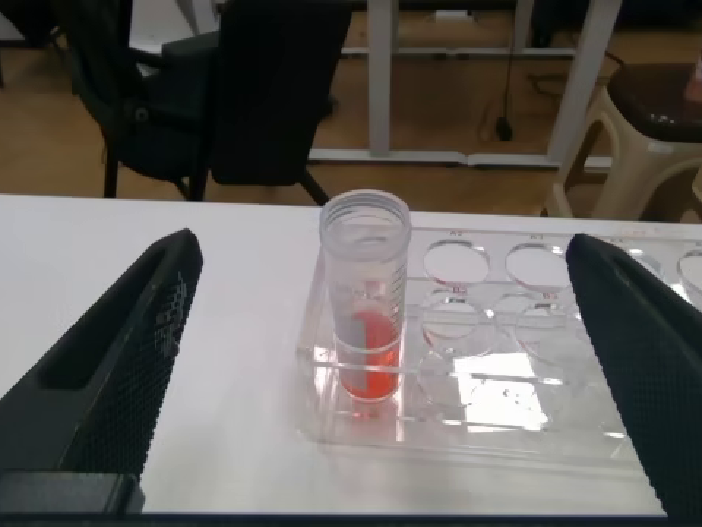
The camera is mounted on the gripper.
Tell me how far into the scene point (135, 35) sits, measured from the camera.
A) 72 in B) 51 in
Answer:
A) 72 in
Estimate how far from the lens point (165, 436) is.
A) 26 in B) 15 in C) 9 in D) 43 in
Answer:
C) 9 in
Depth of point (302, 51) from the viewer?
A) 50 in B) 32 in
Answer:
B) 32 in
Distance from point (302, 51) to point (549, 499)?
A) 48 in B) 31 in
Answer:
B) 31 in
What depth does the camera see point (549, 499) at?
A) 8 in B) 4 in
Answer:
A) 8 in
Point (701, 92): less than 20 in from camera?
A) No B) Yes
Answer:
A) No
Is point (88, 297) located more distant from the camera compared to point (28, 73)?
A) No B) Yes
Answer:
A) No
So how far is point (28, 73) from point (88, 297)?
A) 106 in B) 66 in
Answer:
A) 106 in
